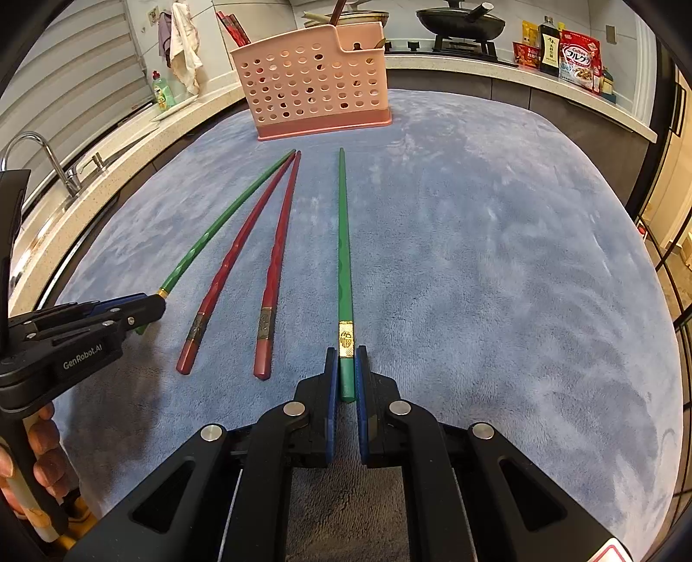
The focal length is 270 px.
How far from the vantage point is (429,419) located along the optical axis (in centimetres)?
6.8

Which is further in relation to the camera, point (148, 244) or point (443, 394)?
point (148, 244)

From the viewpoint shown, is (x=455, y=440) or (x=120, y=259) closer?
(x=455, y=440)

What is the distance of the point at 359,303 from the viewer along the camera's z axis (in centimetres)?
14.4

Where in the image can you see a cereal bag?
[580, 59]

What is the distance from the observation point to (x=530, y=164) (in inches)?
8.30

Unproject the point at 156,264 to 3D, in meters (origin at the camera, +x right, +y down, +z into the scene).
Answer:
(-0.171, -0.023, 0.195)

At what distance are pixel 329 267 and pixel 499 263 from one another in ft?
0.346

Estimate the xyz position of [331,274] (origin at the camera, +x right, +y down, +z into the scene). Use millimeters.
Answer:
(-10, -9, 159)

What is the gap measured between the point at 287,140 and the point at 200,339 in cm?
27.5

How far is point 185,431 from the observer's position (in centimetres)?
11.0

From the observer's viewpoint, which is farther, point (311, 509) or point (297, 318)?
point (297, 318)

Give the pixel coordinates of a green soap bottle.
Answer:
(163,91)

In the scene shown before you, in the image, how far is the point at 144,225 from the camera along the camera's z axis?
243 mm

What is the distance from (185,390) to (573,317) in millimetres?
229

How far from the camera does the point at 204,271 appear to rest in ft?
0.581

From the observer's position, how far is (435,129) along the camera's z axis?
0.272 metres

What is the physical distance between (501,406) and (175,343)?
0.614 feet

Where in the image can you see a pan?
[460,21]

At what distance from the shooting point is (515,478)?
4.6 cm

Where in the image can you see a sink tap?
[54,158]
